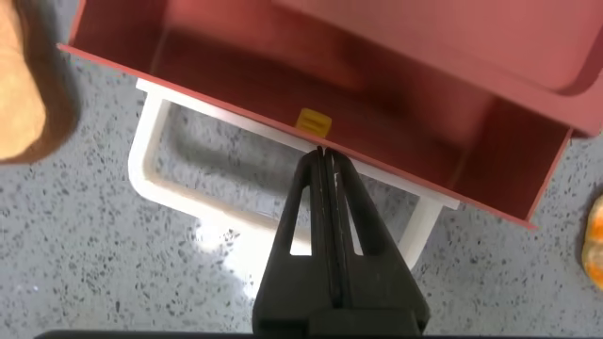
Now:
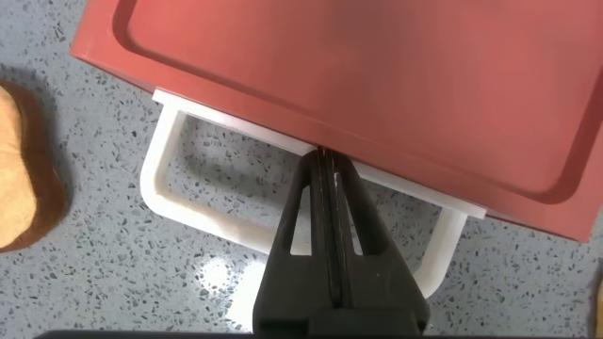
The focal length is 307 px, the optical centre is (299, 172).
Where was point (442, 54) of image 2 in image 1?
out of view
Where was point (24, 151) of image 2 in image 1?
[27, 56]
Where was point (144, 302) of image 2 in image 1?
[157, 218]
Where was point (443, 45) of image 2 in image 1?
out of view
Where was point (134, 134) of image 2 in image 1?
hidden
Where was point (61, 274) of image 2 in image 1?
[73, 190]
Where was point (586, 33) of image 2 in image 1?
out of view
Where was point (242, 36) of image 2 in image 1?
out of view
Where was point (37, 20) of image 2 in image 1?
out of view
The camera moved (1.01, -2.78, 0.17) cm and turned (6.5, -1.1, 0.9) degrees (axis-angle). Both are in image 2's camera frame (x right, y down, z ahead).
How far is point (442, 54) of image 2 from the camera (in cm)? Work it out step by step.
Same point in image 1: out of view, so can't triangulate
Estimated depth ~ 10.7 cm
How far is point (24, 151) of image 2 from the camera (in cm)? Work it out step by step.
Same point in image 1: (27, 56)
Lens distortion: small
With the camera's turn undone = (27, 56) rotated by (-6.5, 1.1, -0.9) degrees = (45, 100)
Shift in y = 100 - 151 = -51 px
Pixels from centre = 100 - 172 = -72 px
Depth = (focal length * move down - pixels from centre * move ahead) / shift = (307 * (-2.78) - (-72) * 0.17) / (-51) = (-853.46 - (-12.24)) / (-51) = -841.22 / (-51) = 16.5 cm
